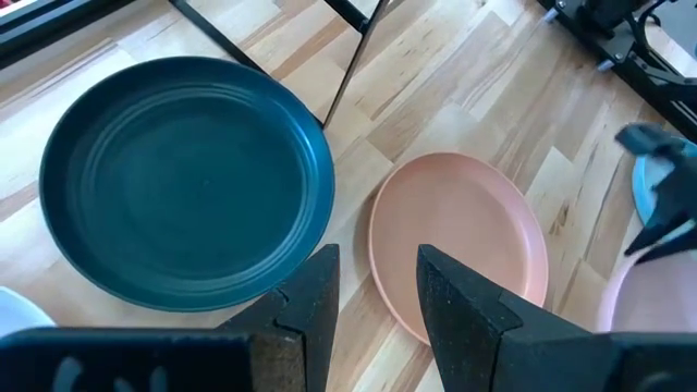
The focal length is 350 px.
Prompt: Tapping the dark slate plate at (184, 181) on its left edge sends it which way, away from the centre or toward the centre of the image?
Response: toward the centre

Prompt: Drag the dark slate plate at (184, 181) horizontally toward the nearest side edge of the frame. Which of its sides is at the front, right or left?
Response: left

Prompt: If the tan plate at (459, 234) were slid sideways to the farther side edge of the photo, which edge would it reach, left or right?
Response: left

